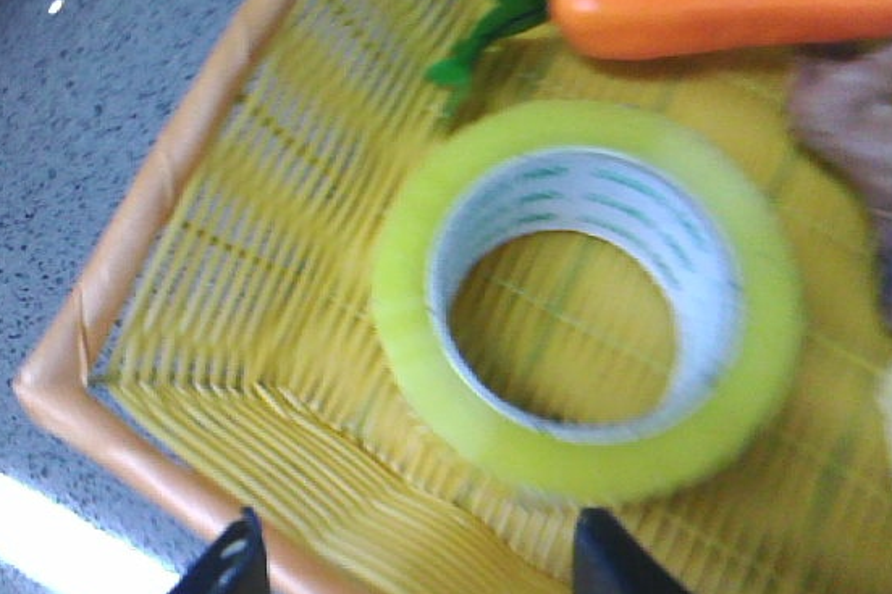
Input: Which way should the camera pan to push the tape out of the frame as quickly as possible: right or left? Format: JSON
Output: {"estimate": "left"}
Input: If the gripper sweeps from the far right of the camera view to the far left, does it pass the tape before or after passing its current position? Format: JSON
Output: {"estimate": "before"}
